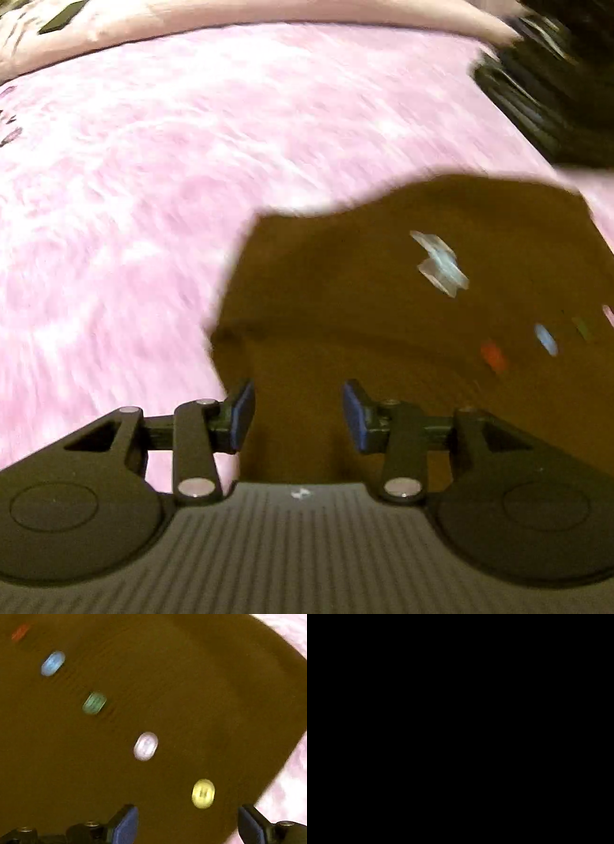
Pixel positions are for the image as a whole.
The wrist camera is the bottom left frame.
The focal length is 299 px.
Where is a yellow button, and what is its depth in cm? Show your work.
Position in the image: (203, 793)
Opposite edges: (200, 808), (206, 779)
Span in the image = √((206 - 200)² + (808 - 779)²) = 30 px
Physical span ≈ 2.5 cm
Depth = focal length × physical span / span in the image = 299 × 2.5 / 30 = 24.9 cm
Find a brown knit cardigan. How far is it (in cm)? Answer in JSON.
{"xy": [32, 741], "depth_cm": 24.6}
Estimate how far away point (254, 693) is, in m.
0.297
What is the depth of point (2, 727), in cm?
24.9
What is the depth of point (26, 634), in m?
0.297
